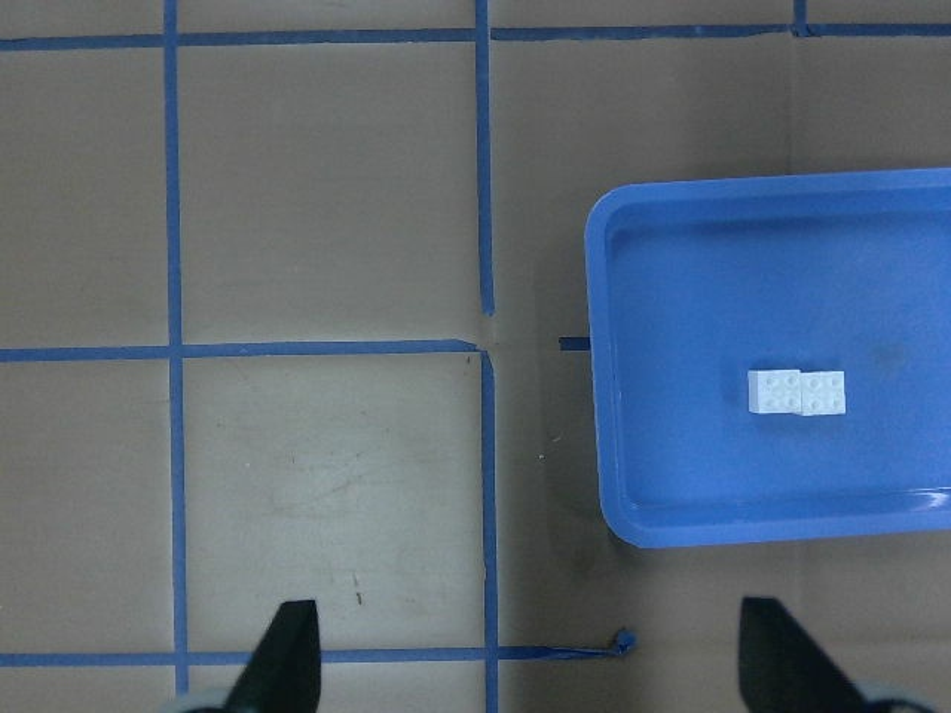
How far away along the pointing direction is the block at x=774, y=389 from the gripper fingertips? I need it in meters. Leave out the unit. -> 0.357
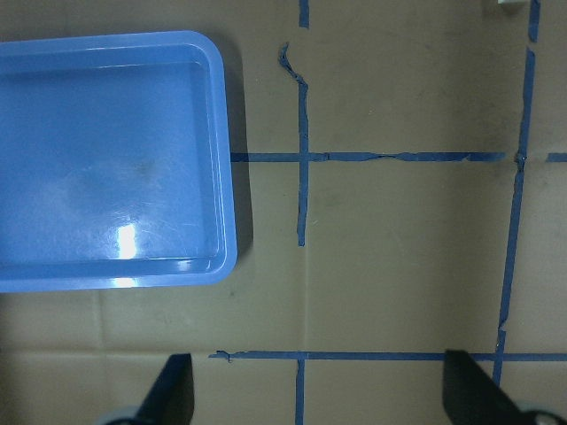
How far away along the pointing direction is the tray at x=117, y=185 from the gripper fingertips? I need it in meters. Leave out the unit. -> 0.314
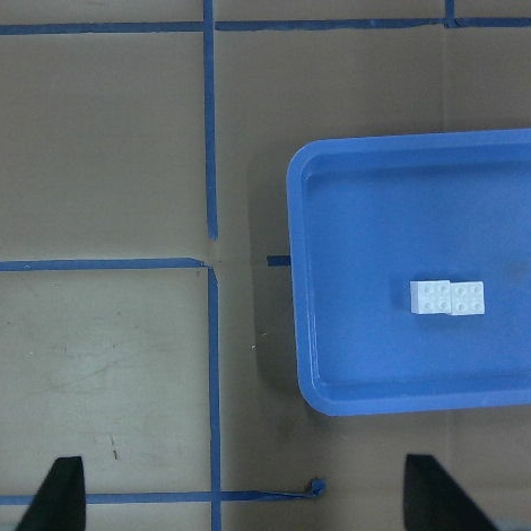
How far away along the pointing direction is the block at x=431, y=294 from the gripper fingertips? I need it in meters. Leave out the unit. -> 0.358
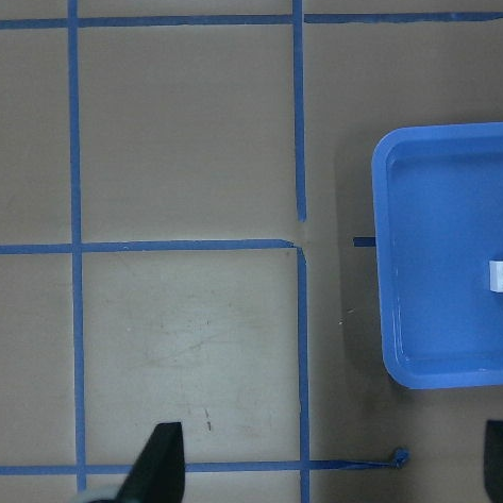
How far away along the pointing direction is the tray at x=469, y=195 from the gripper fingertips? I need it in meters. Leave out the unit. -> 0.382
